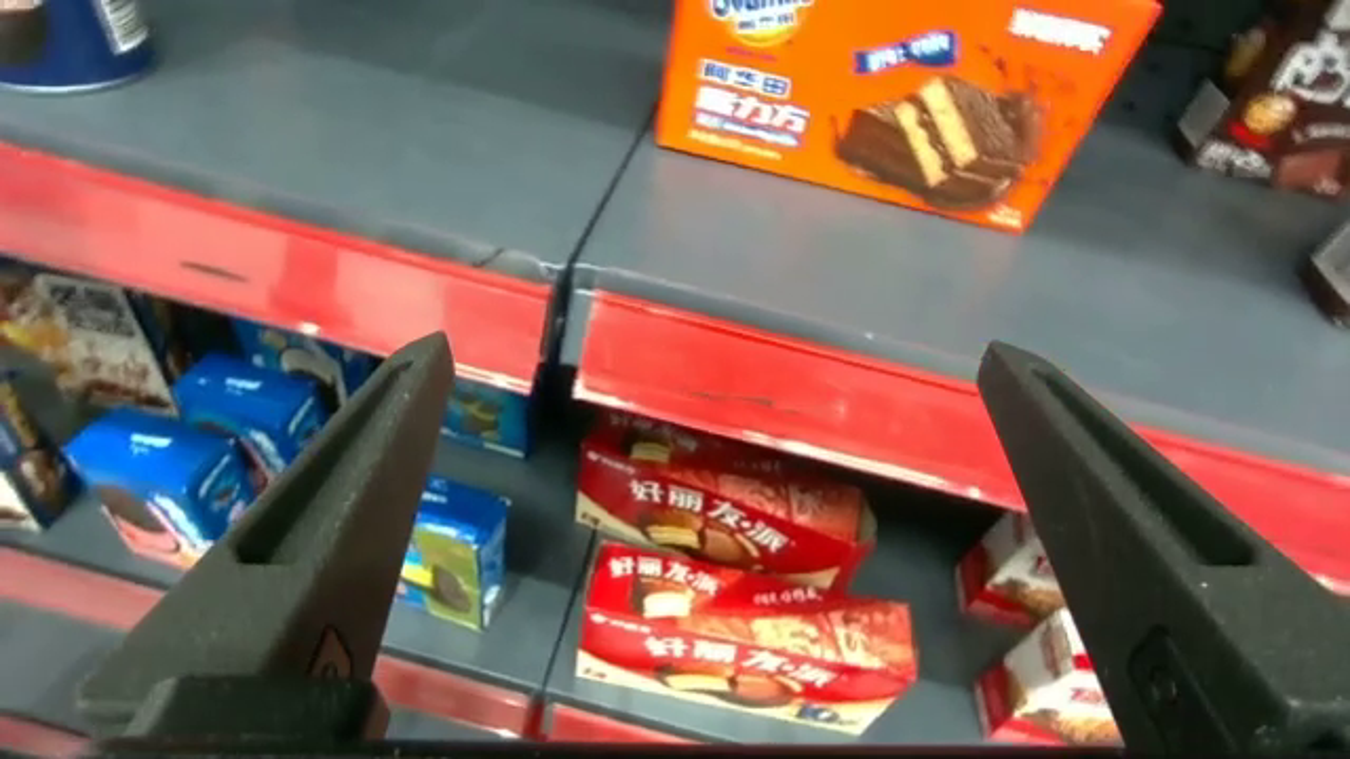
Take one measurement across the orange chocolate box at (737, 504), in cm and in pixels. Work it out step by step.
Real size: about 22.3 cm
Opposite edges: (581, 466), (872, 538)
Size in the image = sqrt((872 - 581)^2 + (538 - 466)^2) = 300 px
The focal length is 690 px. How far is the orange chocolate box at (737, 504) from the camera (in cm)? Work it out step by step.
Depth = focal length * real size / size in the image = 690 * 22.3 / 300 = 51.3 cm
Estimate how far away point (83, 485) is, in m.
0.524
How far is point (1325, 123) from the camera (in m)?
0.331
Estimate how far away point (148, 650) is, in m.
0.064
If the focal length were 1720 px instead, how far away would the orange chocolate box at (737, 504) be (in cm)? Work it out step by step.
Depth = focal length * real size / size in the image = 1720 * 22.3 / 300 = 127.9 cm
